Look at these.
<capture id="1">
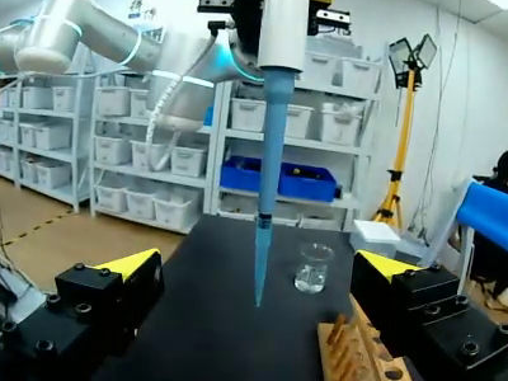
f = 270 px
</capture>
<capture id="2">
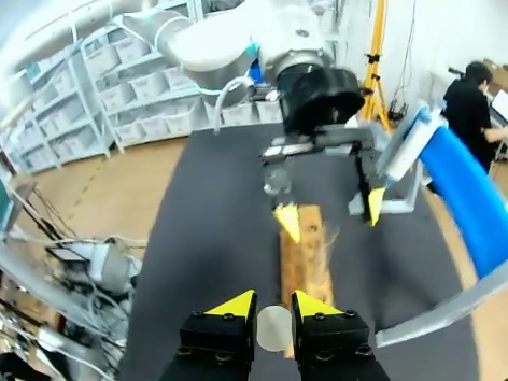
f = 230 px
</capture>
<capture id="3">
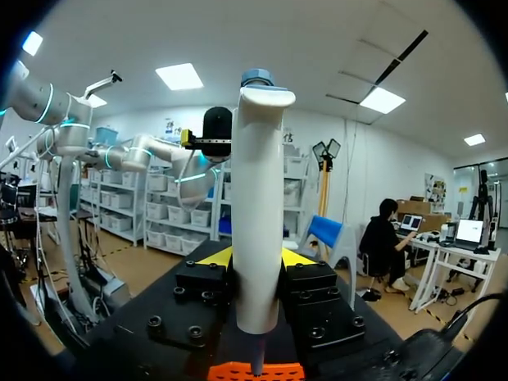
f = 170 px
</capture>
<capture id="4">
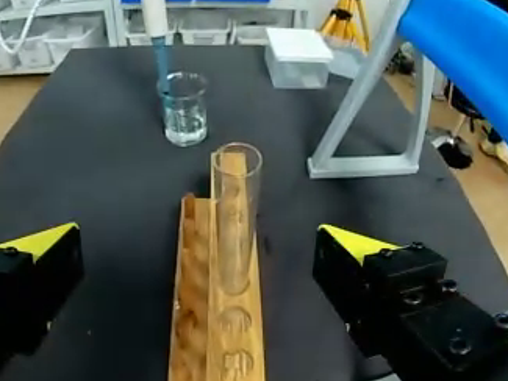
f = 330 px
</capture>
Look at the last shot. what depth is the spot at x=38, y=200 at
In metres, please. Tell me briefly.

The spot at x=38, y=200 sits 0.3m from the camera.

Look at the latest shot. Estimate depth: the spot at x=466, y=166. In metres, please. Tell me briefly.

The camera is separated from the spot at x=466, y=166 by 1.6m.

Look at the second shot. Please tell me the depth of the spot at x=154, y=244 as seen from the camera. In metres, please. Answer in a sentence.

Along the camera's viewing axis, the spot at x=154, y=244 is 0.5m out.

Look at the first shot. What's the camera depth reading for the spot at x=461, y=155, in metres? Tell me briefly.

The camera is separated from the spot at x=461, y=155 by 2.2m.

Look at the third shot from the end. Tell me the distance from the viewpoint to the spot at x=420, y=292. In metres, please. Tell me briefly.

The depth at the spot at x=420, y=292 is 0.3m.

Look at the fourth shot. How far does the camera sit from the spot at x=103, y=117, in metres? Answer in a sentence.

The distance from the camera to the spot at x=103, y=117 is 0.5m.

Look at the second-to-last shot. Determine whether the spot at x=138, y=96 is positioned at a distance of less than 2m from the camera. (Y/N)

N

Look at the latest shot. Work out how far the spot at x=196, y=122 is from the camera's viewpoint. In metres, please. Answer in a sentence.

Relative to the camera, the spot at x=196, y=122 sits at a depth of 0.4m.

